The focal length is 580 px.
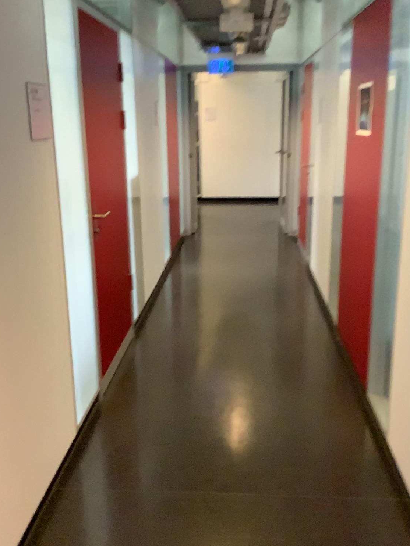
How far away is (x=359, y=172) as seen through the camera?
11.8ft

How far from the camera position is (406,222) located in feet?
7.39

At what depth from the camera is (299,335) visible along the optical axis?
428cm

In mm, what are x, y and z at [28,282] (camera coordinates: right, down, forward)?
(-674, 38, 2231)

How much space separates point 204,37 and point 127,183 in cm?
194

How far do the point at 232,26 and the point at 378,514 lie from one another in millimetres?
3719

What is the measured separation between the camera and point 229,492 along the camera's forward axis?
2537 mm

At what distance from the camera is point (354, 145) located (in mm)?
3694

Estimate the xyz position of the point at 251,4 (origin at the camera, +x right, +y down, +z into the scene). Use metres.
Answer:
(0.30, -1.71, 3.70)

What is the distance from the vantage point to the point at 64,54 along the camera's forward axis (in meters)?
2.55

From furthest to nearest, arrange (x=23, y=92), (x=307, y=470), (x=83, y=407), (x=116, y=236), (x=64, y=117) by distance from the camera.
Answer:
(x=116, y=236) → (x=83, y=407) → (x=307, y=470) → (x=64, y=117) → (x=23, y=92)

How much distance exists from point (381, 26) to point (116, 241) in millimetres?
1906

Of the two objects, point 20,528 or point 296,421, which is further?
point 296,421

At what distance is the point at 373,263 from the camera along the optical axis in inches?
120

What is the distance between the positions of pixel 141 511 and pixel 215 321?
2.31 metres

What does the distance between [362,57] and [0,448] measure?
9.84 feet

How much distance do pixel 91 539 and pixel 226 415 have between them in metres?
1.10

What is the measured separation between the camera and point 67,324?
2.68m

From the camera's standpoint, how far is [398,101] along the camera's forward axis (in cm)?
276

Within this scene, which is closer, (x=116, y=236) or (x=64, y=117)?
(x=64, y=117)

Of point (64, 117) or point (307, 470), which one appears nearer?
point (64, 117)

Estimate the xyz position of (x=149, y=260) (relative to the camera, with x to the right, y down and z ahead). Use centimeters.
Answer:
(-46, -10, 483)

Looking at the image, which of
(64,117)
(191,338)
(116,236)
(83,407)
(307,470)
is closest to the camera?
(64,117)
